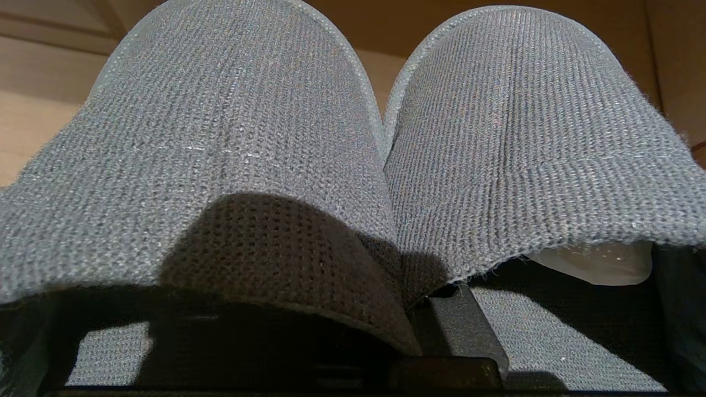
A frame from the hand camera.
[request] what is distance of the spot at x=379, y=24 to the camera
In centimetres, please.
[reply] 80.9 centimetres
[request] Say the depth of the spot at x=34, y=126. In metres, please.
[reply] 0.678 metres
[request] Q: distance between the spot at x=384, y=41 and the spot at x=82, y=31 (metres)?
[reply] 0.628 metres
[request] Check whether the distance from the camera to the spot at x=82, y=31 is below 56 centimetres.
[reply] nope
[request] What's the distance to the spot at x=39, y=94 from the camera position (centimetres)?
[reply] 69.8 centimetres
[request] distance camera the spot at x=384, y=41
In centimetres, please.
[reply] 79.9 centimetres
